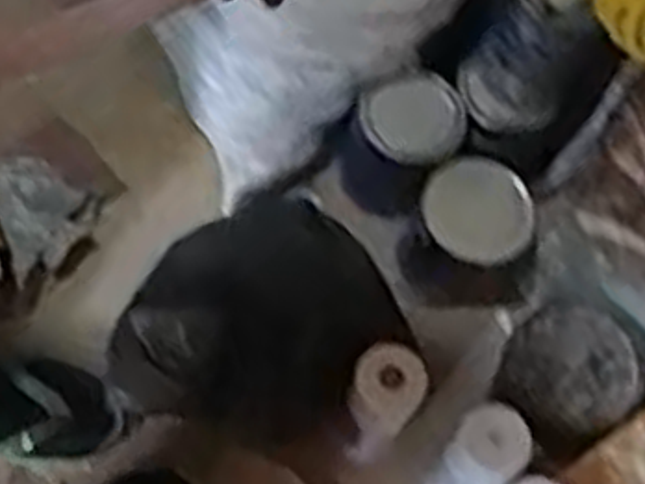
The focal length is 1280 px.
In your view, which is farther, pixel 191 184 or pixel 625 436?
pixel 191 184

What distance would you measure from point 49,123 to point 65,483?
1.291 feet

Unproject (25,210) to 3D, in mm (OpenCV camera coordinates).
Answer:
(-310, -33, 1317)

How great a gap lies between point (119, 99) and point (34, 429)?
0.42 meters

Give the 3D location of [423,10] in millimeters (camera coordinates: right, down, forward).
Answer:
(95, -218, 1215)

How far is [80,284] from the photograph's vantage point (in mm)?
1377

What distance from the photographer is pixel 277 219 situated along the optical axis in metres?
1.32

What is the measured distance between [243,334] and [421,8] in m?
0.36

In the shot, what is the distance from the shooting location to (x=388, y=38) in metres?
1.25

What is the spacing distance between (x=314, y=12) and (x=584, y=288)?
37.8cm

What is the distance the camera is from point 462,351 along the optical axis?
1355 millimetres

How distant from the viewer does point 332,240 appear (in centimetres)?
134.6

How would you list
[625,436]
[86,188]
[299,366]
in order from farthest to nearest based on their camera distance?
[86,188]
[625,436]
[299,366]

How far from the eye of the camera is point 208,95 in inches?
51.61

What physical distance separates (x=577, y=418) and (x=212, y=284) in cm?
36.7

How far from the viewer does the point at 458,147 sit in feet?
4.40

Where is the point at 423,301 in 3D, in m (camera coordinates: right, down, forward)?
(0.106, 0.062, 1.370)

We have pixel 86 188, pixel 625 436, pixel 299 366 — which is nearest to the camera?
pixel 299 366

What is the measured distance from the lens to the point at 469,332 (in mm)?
1363

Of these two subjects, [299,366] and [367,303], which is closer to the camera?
[299,366]

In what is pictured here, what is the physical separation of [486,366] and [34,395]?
1.527 feet

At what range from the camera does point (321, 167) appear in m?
1.42
